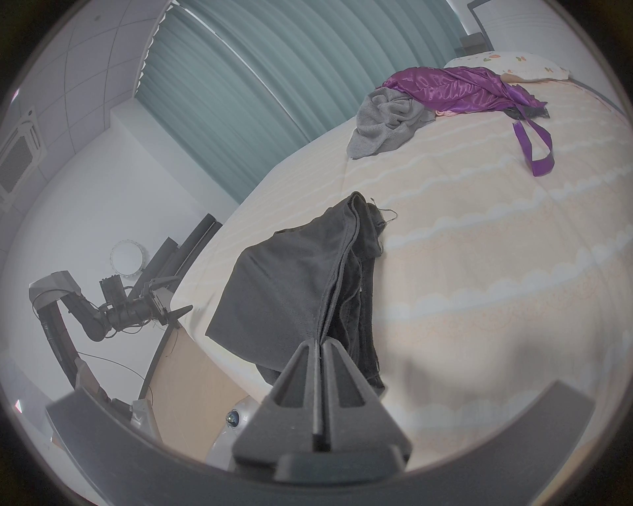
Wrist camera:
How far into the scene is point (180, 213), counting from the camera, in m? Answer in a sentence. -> Seen from the camera, point (180, 213) lies at a depth of 2.176 metres.
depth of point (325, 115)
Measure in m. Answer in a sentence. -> From the lens, point (325, 115) is about 1.283 metres away.
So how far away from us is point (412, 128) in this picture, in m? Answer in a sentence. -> Point (412, 128) sits 0.297 metres from the camera.
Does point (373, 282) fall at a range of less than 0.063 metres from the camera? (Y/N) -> N
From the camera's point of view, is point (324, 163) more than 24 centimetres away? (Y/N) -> Y
